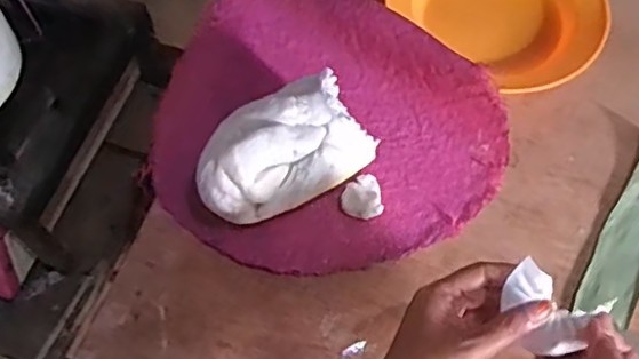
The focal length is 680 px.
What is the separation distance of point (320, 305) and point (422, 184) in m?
0.15

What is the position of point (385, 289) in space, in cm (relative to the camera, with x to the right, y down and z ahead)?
(5.8, 9.6, 58.1)

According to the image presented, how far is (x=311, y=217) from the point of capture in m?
0.61

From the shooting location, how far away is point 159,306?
58.1cm

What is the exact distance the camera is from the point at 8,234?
777mm

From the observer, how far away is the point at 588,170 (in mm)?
640

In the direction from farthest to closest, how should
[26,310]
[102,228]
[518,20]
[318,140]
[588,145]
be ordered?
1. [102,228]
2. [26,310]
3. [518,20]
4. [588,145]
5. [318,140]

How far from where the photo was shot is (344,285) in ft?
1.92

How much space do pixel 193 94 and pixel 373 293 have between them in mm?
284

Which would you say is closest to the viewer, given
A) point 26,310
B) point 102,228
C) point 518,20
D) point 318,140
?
point 318,140

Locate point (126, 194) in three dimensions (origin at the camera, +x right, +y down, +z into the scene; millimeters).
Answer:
(-257, 22, 911)

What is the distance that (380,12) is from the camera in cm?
66.5

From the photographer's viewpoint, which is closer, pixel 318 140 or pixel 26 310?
pixel 318 140

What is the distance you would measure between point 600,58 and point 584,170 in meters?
0.13

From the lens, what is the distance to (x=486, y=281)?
0.45 metres

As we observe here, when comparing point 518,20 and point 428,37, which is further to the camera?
point 518,20

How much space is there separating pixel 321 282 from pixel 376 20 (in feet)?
0.86

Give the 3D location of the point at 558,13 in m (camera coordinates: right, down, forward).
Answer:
(0.249, -0.171, 0.713)

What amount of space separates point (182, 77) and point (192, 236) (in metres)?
0.20

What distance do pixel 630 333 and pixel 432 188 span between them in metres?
0.21

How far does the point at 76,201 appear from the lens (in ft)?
2.94

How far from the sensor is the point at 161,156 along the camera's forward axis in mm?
651
